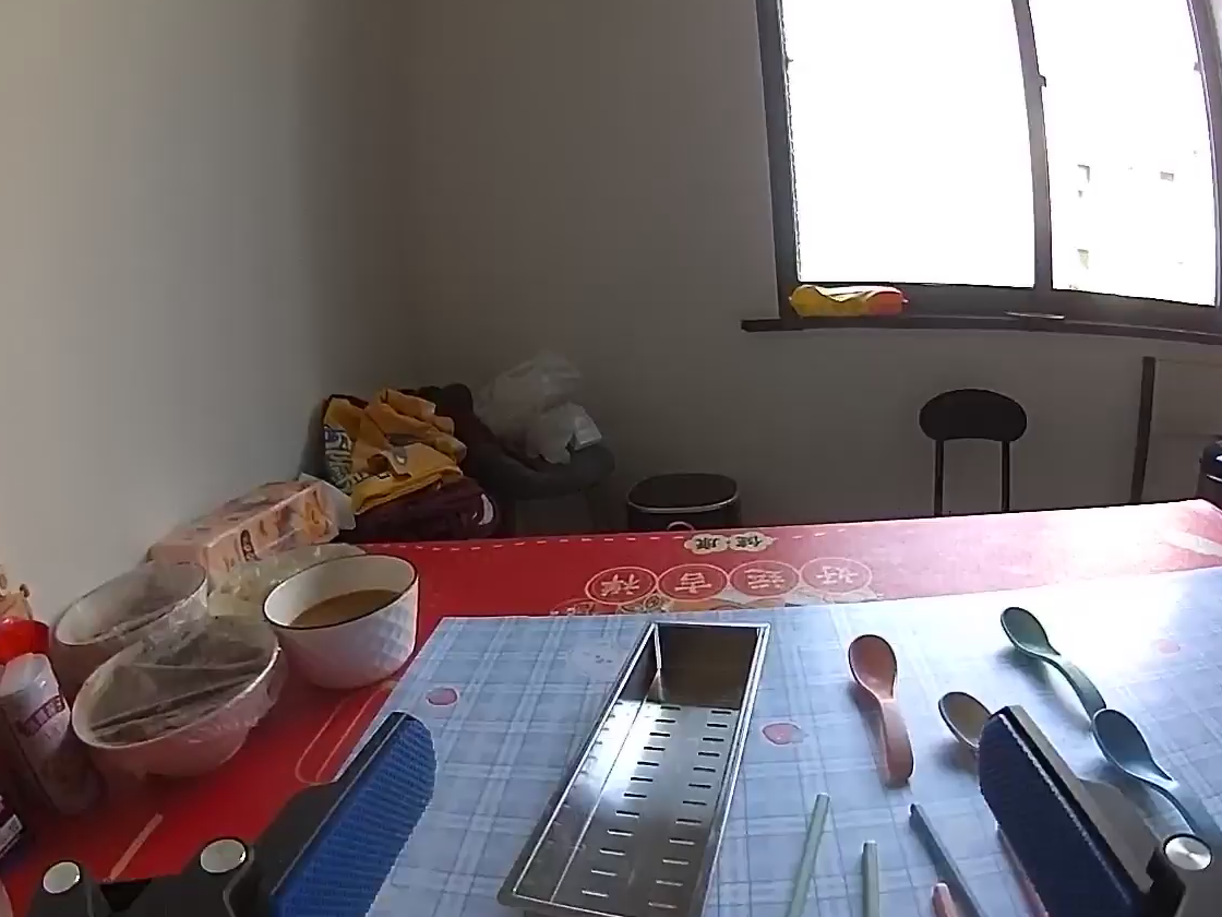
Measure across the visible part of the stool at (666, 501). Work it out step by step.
Physical size ~ 22.5 cm
Edges: (626, 503), (737, 500)
Size in pixels = sqrt((737 - 626)**2 + (503 - 500)**2) = 111 px
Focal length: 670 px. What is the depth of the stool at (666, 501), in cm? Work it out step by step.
Distance from the camera = focal length * physical size / size in pixels = 670 * 22.5 / 111 = 135.8 cm
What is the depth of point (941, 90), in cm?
133.9
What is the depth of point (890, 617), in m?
0.583
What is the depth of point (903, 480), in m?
1.516
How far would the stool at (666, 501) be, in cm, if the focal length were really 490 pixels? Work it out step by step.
Distance from the camera = focal length * physical size / size in pixels = 490 * 22.5 / 111 = 99.3 cm
